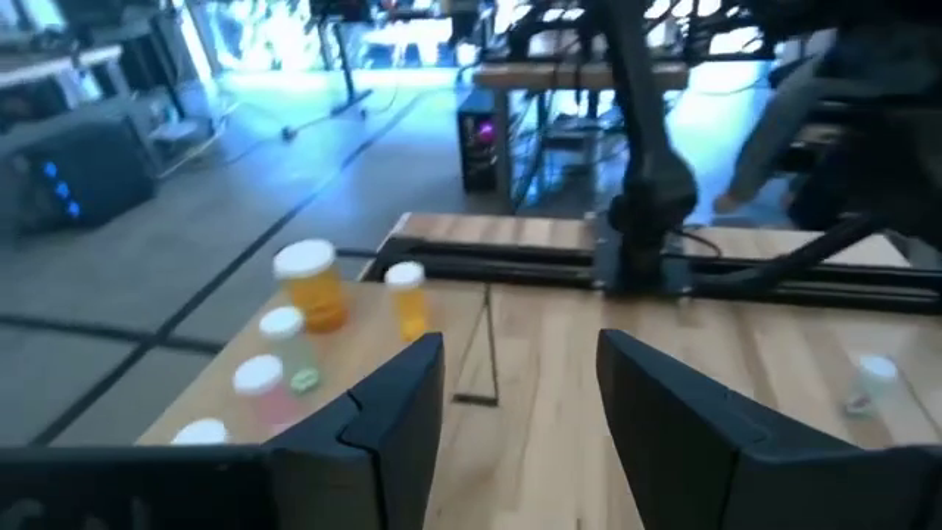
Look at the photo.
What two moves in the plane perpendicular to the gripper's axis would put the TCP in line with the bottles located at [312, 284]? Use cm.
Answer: Left 13.7 centimetres, then down 8.1 centimetres.
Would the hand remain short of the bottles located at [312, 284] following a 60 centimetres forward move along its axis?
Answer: Nope.
